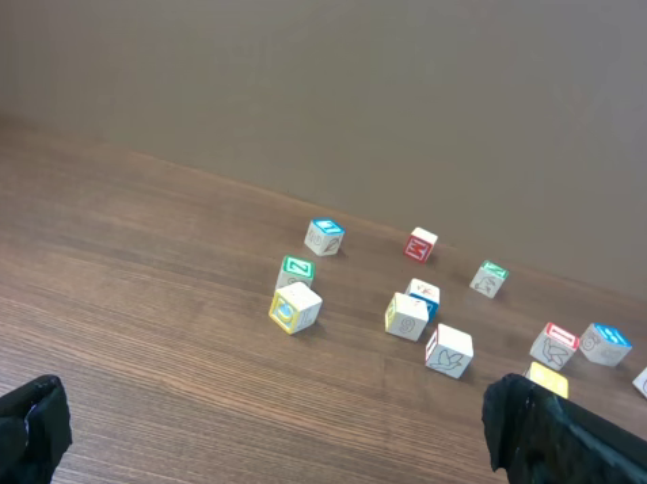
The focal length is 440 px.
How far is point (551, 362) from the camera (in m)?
0.433
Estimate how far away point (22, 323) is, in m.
0.315
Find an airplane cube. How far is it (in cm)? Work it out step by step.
Location: (451, 343)
Endpoints: (440, 372), (458, 331)
Size in the image = sqrt((458 - 440)**2 + (372 - 331)**2) = 45 px
Real size ~ 3.9 cm
Distance = focal length * real size / size in the image = 440 * 3.9 / 45 = 38.1 cm
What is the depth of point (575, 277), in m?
0.635
